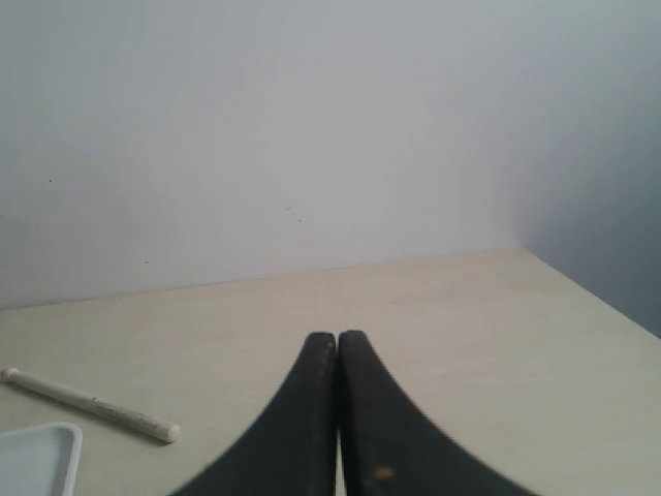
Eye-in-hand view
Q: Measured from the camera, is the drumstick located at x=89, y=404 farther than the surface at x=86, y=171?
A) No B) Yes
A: A
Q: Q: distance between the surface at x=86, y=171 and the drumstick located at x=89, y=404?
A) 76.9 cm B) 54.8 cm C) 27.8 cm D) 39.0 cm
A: C
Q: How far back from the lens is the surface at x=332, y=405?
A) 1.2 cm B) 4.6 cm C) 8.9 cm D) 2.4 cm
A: C
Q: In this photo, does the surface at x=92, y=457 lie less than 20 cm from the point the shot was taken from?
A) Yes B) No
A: B
